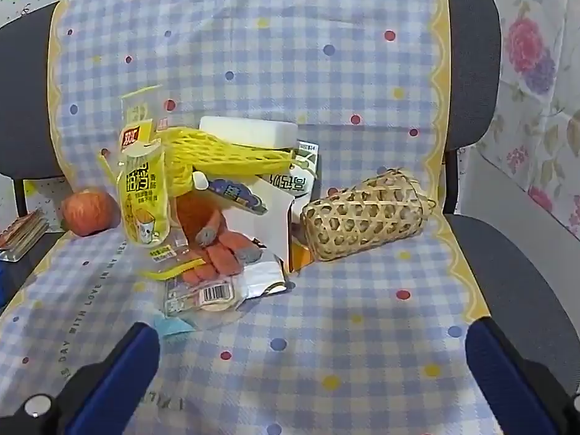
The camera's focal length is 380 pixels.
Compared to 7 in, is the woven bamboo basket @ (389,207) wider? Answer yes or no.
Answer:
no
Longest visible extent of the woven bamboo basket @ (389,207)? Tell me briefly.
Answer:
5.7 in end to end.
Along the viewing direction, how far away is the woven bamboo basket @ (389,207)? Tell me briefly.
Answer:
16.7 in or so.
What's the range from the camera to the orange plush toy @ (224,248)? Tell me briefly.
Answer:
Approximately 16.0 in.
